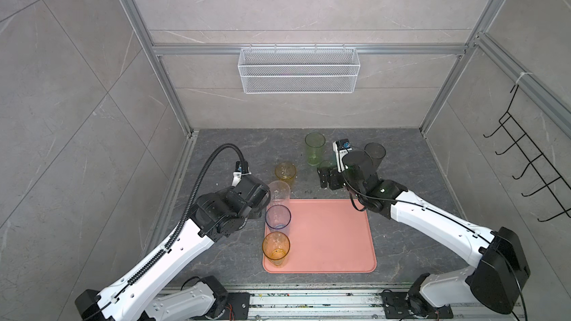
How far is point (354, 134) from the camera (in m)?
1.22
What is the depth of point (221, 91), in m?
1.10
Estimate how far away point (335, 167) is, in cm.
72.6
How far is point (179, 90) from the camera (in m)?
1.10
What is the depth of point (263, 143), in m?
1.19
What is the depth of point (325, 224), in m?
0.91
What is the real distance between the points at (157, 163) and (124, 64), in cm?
38.6
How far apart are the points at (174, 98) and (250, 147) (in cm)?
39.3
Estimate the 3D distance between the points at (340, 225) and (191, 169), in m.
0.68
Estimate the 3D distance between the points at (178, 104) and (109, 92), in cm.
38.0
